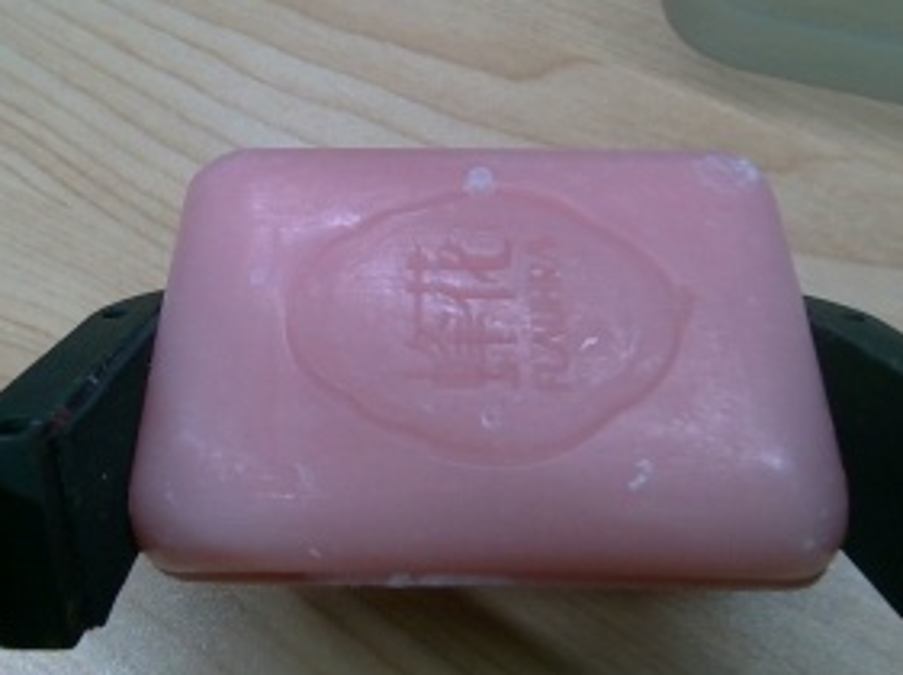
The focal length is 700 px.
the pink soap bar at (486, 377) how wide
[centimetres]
The pink soap bar at (486, 377): about 4.7 centimetres.
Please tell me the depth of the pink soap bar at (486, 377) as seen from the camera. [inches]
Close to 2.8 inches.
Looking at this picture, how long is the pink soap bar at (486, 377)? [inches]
Roughly 2.8 inches at its longest.
